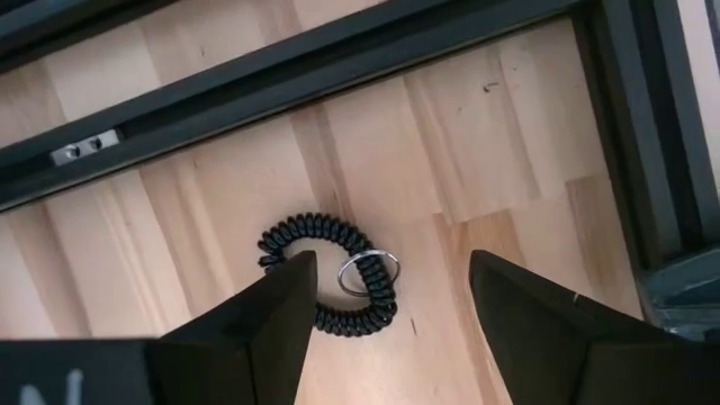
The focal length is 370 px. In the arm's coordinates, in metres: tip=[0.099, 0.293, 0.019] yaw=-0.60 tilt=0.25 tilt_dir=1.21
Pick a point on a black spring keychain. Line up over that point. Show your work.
Black spring keychain: pixel (361, 322)
Spot straight below the gripper: (394, 244)
Offset right in the image ≈ -0.013 m
Offset up in the image ≈ -0.031 m
Image right, in the arm's axes = (cos(yaw), sin(yaw)) = (cos(-0.60), sin(-0.60)) = (0.825, -0.565)
Image up, in the arm's axes = (-sin(yaw), cos(yaw)) = (0.565, 0.825)
Move = offset right × image right + offset up × image up = -0.013 × (0.825, -0.565) + (-0.031) × (0.565, 0.825) = (-0.028, -0.018) m
New position = tip + move = (0.099, 0.293) + (-0.028, -0.018) = (0.071, 0.275) m
Distance to move = √((-0.028)² + (-0.018)²) = 0.033 m
Already lined up (within 0.02 m)? 0.033 ≥ 0.02, so no
